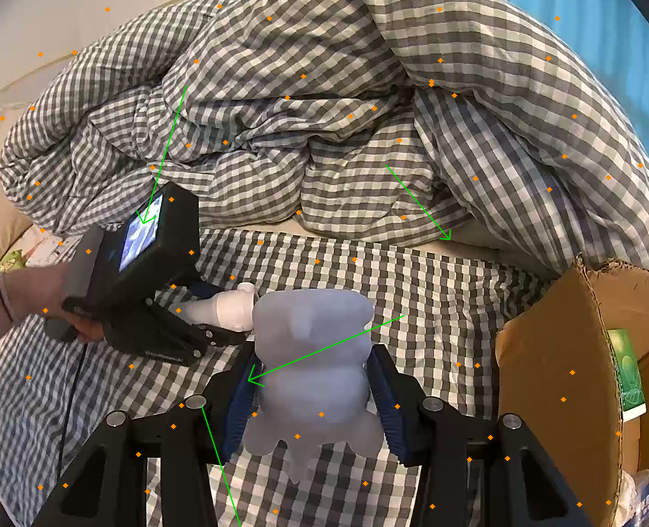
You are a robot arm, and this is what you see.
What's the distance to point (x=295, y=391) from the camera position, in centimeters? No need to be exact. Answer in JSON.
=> {"result_cm": 9}
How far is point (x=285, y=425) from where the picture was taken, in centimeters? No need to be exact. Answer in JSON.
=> {"result_cm": 9}
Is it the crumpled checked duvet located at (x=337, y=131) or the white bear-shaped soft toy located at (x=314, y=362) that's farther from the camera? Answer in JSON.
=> {"result": "crumpled checked duvet"}
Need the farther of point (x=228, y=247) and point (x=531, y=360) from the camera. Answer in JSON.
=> {"result": "point (x=228, y=247)"}
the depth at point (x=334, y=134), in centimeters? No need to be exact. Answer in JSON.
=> {"result_cm": 29}
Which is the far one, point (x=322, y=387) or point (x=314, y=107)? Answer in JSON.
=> {"result": "point (x=314, y=107)"}
